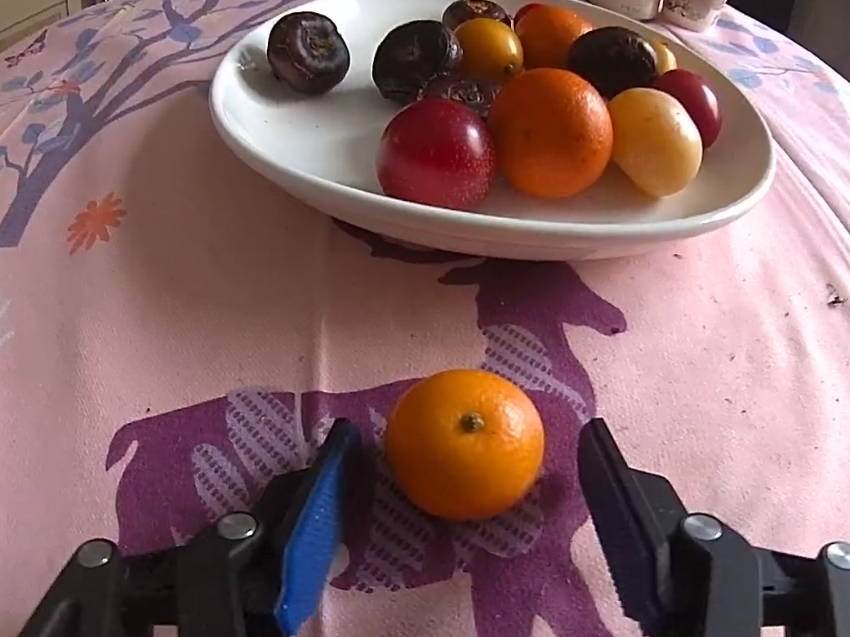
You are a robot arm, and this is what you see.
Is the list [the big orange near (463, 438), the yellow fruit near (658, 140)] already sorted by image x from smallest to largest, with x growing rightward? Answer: yes
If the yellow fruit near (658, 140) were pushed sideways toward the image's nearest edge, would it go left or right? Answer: right
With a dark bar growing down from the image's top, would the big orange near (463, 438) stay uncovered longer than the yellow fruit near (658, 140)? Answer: yes
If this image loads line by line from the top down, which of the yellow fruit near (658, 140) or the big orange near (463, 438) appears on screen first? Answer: the yellow fruit
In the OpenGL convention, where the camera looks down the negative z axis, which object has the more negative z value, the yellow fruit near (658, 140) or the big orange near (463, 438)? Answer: the yellow fruit
